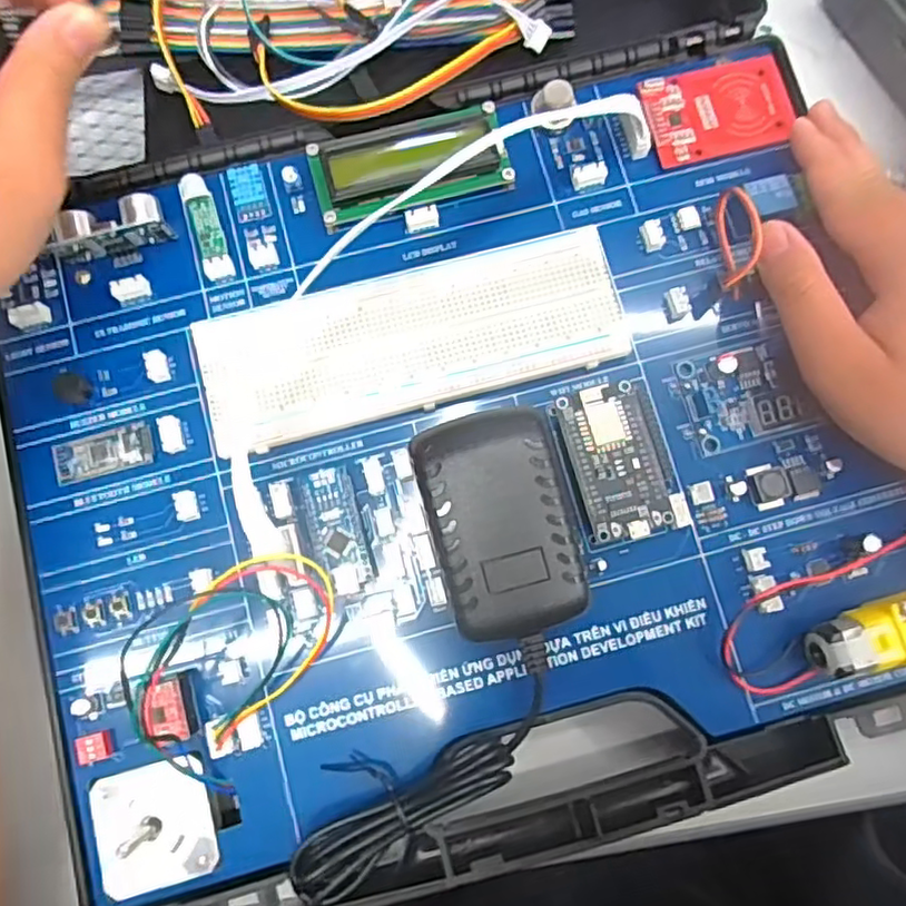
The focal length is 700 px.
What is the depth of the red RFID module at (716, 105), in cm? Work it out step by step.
Edge pixels: (649, 127), (789, 94)
True size ≈ 6.1 cm
Apparent size = √((789 − 649)² + (127 − 94)²) = 144 px
Distance = focal length × true size / apparent size = 700 × 6.1 / 144 = 29.7 cm
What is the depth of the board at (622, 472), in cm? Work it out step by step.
Edge pixels: (596, 385), (642, 538)
True size ≈ 6.1 cm
Apparent size = √((642 − 596)² + (538 − 385)²) = 160 px
Distance = focal length × true size / apparent size = 700 × 6.1 / 160 = 26.7 cm
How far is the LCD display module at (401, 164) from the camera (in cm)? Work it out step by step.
Edge pixels: (319, 203), (505, 150)
True size ≈ 8.0 cm
Apparent size = √((505 − 319)² + (203 − 150)²) = 193 px
Distance = focal length × true size / apparent size = 700 × 8.0 / 193 = 29.0 cm
